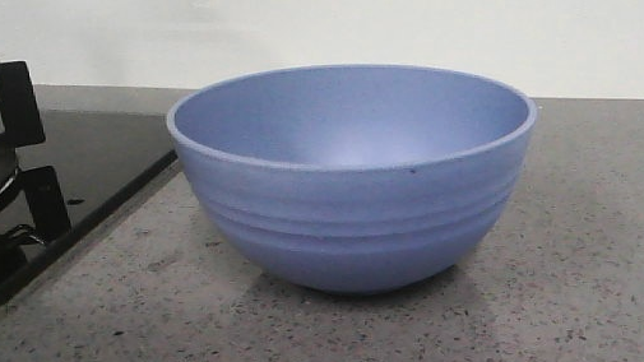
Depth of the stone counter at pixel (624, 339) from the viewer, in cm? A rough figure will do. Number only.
24

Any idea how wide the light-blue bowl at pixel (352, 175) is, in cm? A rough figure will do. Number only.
12

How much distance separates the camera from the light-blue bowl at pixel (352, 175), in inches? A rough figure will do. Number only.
8

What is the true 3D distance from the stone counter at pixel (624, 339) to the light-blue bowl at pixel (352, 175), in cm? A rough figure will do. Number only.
12

